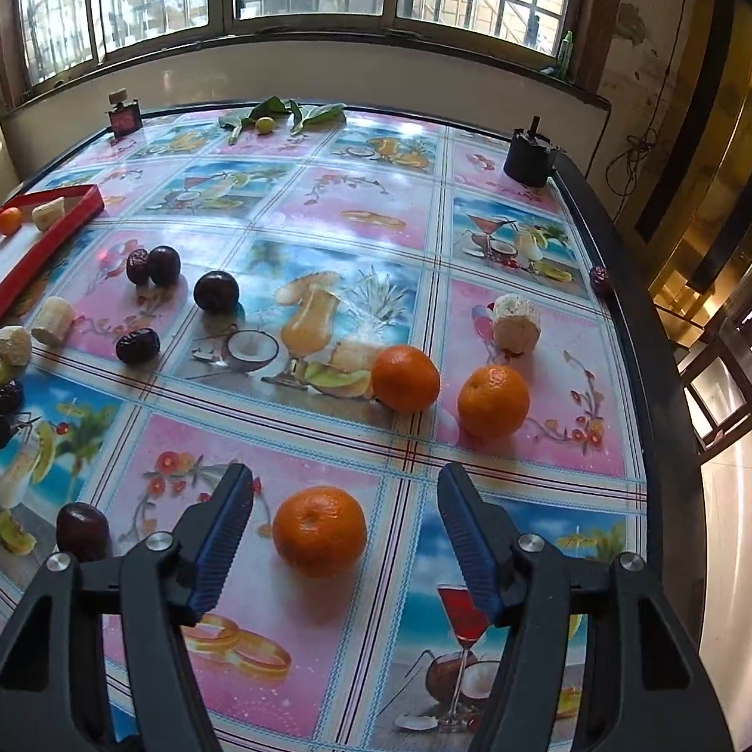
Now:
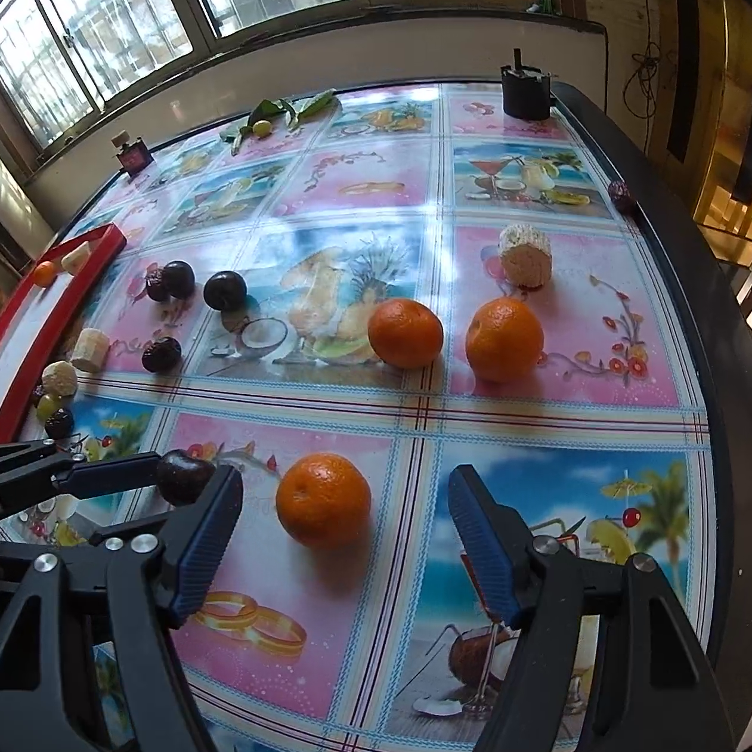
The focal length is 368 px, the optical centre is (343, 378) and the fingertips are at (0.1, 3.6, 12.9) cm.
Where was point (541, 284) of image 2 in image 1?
[523, 352]
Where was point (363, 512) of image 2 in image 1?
[357, 542]
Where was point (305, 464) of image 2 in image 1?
[307, 489]
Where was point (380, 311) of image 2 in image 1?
[388, 354]
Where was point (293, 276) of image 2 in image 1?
[288, 292]
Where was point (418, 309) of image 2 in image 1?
[423, 360]
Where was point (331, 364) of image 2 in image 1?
[324, 393]
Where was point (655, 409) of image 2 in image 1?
[605, 477]
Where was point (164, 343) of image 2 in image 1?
[145, 335]
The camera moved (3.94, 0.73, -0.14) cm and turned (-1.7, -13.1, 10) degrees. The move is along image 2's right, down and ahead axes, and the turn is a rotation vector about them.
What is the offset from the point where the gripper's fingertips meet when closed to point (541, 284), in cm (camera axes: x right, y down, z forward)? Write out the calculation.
In image 1: (523, 352)
Lens distortion: too large to triangulate
Depth ≈ 17.9 cm
Right of the camera ≈ 11.1 cm
Down from the camera ≈ -5.2 cm
From the fingertips = (right, down, depth) - fingertips = (11.1, -5.2, 17.9) - (0.1, 3.6, 12.9) = (11.0, -8.8, 5.0) cm
Would closing now pinch that exact spot? no
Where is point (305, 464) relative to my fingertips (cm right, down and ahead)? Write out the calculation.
In image 1: (307, 489)
Lens distortion: small
With the camera's turn undone = (307, 489) rotated by (1.7, 13.1, -10) degrees = (410, 475)
Parallax in x = 410 - 305 = 105 px
Pixels from centre = 410 - 343 = 67 px
Depth = (focal length × move right - pixels from centre × move ahead) / parallax = (368 × 3.94 - 67 × (-0.14)) / 105 = (1449.92 - (-9.38)) / 105 = 1459.3 / 105 = 13.9 cm
Right of the camera = (x - centre x) × depth / focal length = (305 - 343) × 13.9 / 368 = -1.4 cm
Down from the camera = (y - centre y) × depth / focal length = (464 - 378) × 13.9 / 368 = 3.2 cm
From the fingertips = (right, down, depth) - fingertips = (-1.4, 3.2, 13.9) - (0.1, 3.6, 12.9) = (-1.5, -0.4, 1.0) cm
Would closing now pinch that exact spot? maybe
